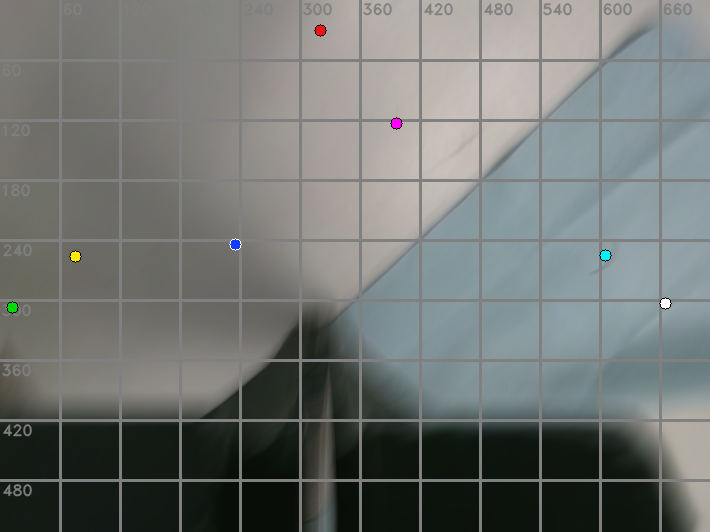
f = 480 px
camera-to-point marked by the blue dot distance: 13 cm.
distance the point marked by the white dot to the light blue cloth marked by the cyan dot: 3 cm.
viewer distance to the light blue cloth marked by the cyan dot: 15 cm.
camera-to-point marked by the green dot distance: 13 cm.
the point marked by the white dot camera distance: 16 cm.
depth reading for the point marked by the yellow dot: 13 cm.
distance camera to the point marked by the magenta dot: 12 cm.
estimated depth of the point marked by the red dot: 11 cm.
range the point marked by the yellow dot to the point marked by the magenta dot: 9 cm.
